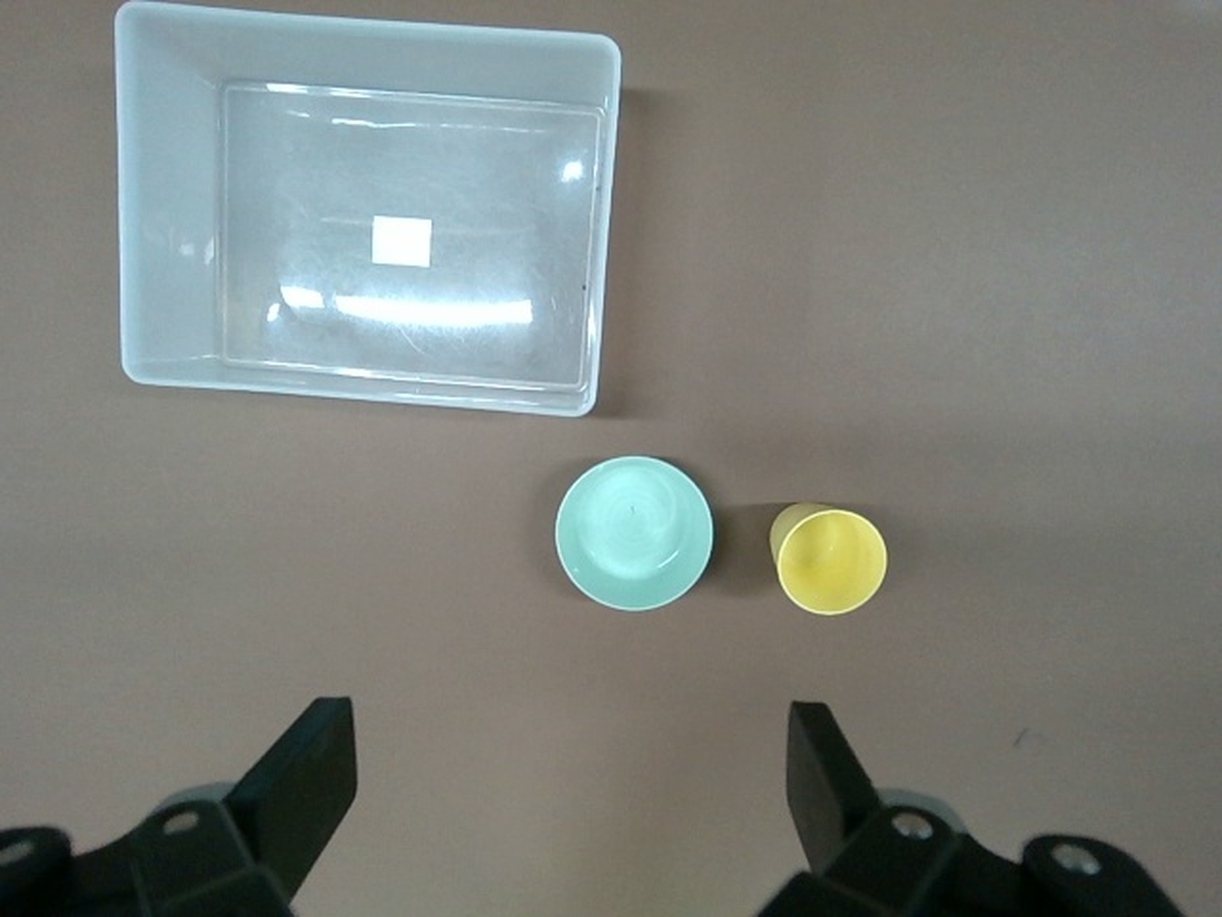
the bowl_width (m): 0.12
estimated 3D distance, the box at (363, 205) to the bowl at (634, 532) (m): 0.33
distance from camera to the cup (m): 0.58
